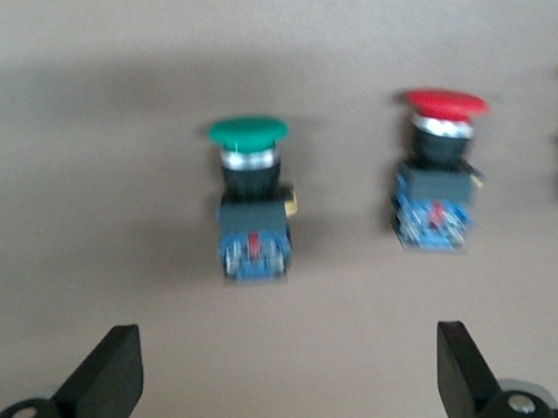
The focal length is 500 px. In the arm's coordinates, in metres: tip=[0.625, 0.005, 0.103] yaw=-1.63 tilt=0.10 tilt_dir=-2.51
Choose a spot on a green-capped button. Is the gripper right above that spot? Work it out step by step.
Green-capped button: at (251, 199)
Going straight down, the gripper lands at: (287, 240)
Error right in the picture ≈ -0.017 m
Error up in the picture ≈ 0.019 m
Picture right, in the arm's axes = (cos(yaw), sin(yaw)) = (cos(-1.63), sin(-1.63)) = (-0.059, -0.998)
Picture up, in the arm's axes = (-sin(yaw), cos(yaw)) = (0.998, -0.059)
Move = error right × picture right + error up × picture up = -0.017 × (-0.059, -0.998) + 0.019 × (0.998, -0.059) = (0.020, 0.016) m
New position = tip + move = (0.625, 0.005) + (0.020, 0.016) = (0.645, 0.021) m
Distance to move = √(0.020² + 0.016²) = 0.026 m
Lined up (within 0.02 m)? 0.026 ≥ 0.02, so no
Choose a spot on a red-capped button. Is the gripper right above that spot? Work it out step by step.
Red-capped button: at (439, 179)
Going straight down, the gripper lands at: (287, 240)
Error right in the picture ≈ 0.074 m
Error up in the picture ≈ 0.028 m
Picture right, in the arm's axes = (cos(yaw), sin(yaw)) = (cos(-1.63), sin(-1.63)) = (-0.059, -0.998)
Picture up, in the arm's axes = (-sin(yaw), cos(yaw)) = (0.998, -0.059)
Move = error right × picture right + error up × picture up = 0.074 × (-0.059, -0.998) + 0.028 × (0.998, -0.059) = (0.024, -0.076) m
New position = tip + move = (0.625, 0.005) + (0.024, -0.076) = (0.649, -0.071) m
Distance to move = √(0.024² + (-0.076)²) = 0.080 m
Lined up (within 0.02 m)? 0.080 ≥ 0.02, so no
